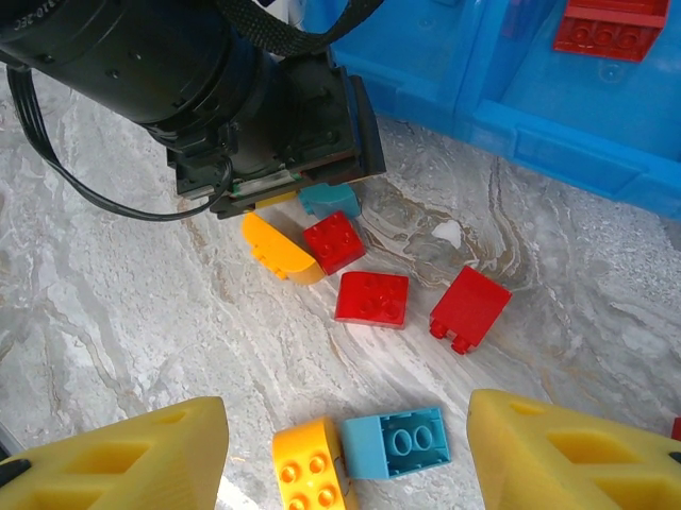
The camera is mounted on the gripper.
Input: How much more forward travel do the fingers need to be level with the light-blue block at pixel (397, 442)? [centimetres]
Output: 9.6 cm
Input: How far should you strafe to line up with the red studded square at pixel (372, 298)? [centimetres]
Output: 1.9 cm to the right
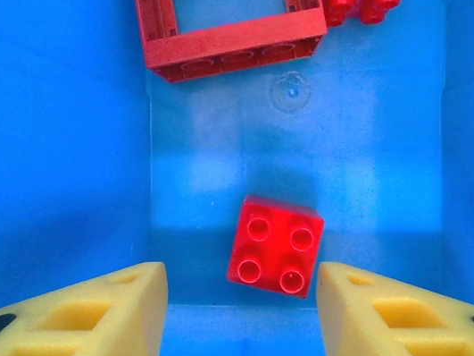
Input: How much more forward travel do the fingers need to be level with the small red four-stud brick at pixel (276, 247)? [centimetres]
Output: 3.4 cm
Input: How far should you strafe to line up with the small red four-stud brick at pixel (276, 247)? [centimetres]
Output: 1.3 cm to the right
